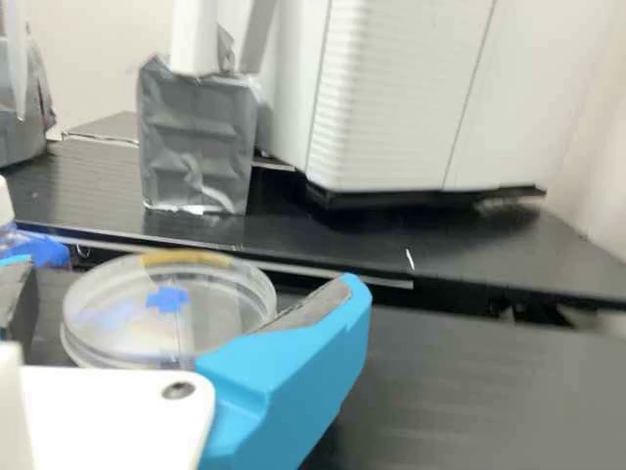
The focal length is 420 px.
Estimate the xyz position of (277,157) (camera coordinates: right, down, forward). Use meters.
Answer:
(-0.039, -0.076, 0.416)

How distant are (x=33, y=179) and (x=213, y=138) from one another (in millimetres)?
186

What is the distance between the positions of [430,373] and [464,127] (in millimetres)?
260

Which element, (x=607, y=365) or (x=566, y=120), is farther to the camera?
(x=566, y=120)

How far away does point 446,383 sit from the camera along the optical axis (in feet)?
0.642

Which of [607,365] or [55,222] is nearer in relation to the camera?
[607,365]

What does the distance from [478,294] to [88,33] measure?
2.570 ft

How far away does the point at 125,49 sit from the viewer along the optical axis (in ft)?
2.518

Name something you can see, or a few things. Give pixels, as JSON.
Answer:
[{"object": "white plate", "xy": [103, 416]}]

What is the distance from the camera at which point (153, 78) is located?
1.090ft

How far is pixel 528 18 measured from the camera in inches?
14.60

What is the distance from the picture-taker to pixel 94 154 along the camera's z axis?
1.655 ft

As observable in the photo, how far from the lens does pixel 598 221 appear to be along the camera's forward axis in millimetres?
483

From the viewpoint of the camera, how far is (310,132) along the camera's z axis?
0.362 m

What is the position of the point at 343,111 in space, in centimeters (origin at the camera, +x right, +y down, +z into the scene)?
(2.1, -9.5, 32.8)

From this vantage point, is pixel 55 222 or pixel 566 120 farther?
pixel 566 120

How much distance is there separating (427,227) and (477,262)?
0.073 metres

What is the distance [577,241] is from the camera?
0.428 m
